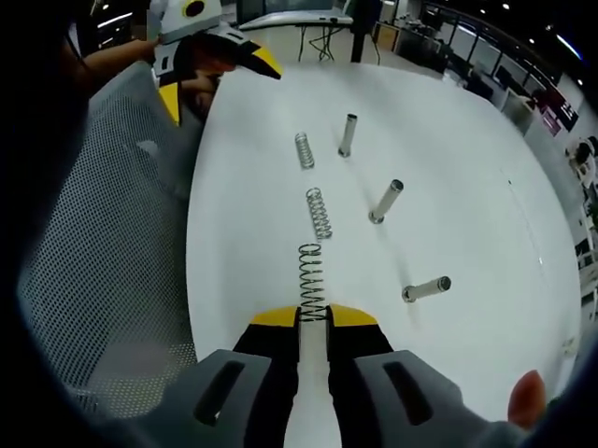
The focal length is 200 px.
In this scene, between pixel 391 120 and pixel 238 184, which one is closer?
pixel 238 184

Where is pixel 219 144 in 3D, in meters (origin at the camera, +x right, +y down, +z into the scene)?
(-0.126, -0.114, 0.253)

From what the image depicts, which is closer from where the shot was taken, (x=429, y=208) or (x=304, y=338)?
(x=304, y=338)

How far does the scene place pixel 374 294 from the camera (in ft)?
0.550

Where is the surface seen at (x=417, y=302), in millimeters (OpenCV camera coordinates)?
(109, 79, 162)

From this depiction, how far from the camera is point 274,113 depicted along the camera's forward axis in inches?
11.40

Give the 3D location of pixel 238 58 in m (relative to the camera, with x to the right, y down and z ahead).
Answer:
(-0.078, -0.190, 0.160)

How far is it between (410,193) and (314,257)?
146 mm

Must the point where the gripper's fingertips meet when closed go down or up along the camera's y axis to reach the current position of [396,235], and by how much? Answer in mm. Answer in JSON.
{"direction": "up", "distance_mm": 48}

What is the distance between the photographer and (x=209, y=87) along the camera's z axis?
0.652 m

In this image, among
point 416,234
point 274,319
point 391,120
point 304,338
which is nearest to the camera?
point 274,319

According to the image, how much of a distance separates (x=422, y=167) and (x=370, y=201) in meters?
0.118

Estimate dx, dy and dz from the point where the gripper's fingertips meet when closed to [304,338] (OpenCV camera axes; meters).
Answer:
(-0.006, 0.037, 0.024)

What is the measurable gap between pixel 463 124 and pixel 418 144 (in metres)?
0.265

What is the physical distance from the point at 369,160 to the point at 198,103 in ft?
2.713

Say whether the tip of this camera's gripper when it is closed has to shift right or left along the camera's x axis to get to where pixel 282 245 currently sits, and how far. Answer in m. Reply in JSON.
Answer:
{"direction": "left", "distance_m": 0.026}

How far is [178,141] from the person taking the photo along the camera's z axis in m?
0.244

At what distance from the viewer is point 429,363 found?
13.1 centimetres

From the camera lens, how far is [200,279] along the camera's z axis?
169 mm

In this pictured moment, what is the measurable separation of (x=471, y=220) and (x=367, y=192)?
16.7cm

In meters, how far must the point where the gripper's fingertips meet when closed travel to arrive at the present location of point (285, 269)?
0.060

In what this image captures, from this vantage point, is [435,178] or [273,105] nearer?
[435,178]

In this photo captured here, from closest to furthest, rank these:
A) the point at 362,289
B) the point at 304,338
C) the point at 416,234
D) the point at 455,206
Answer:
the point at 304,338, the point at 362,289, the point at 416,234, the point at 455,206

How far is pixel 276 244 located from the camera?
18.8 centimetres

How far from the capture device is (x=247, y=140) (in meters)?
0.257

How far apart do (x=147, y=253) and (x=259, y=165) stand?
0.172 metres

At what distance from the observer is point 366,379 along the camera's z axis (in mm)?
44
